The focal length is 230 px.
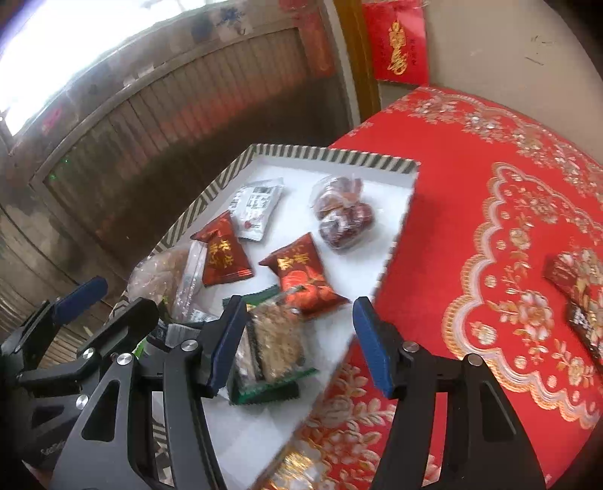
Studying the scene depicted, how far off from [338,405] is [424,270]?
124 mm

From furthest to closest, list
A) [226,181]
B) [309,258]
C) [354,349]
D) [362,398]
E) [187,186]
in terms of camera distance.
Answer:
[187,186] → [226,181] → [309,258] → [354,349] → [362,398]

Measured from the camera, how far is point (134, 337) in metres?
0.086

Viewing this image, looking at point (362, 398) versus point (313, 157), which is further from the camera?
point (313, 157)

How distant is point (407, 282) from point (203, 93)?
43.5cm

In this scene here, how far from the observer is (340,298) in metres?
0.161

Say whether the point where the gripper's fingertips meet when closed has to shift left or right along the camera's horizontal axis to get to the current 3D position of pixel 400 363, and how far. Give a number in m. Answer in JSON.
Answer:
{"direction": "right", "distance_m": 0.034}

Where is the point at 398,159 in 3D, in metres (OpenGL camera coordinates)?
(0.098, 0.086, -0.203)

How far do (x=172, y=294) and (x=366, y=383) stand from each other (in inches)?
6.56

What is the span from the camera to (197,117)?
0.349 m

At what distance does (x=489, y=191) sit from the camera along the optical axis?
0.196 meters

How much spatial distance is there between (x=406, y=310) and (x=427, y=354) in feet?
0.323

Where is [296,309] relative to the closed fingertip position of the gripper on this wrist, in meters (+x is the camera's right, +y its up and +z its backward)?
(-0.002, -0.006, -0.022)

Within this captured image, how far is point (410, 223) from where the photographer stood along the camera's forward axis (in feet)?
0.663

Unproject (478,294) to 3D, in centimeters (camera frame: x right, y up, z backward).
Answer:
(14.5, -3.9, -14.3)

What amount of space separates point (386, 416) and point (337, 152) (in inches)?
9.79

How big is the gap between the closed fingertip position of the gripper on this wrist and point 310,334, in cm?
4.6

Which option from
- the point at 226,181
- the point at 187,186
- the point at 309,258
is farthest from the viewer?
the point at 187,186

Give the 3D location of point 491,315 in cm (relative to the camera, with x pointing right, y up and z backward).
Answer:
(15.2, -5.4, -13.0)

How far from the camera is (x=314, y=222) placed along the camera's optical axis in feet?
0.751

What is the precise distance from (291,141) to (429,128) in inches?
13.27

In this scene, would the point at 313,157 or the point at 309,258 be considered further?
the point at 313,157

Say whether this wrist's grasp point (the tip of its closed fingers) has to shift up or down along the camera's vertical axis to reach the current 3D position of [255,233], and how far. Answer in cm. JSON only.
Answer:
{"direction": "up", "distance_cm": 5.0}

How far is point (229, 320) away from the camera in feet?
0.308

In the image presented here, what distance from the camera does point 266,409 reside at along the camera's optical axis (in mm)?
137

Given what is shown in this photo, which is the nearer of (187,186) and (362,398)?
(362,398)

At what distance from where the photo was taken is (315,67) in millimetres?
456
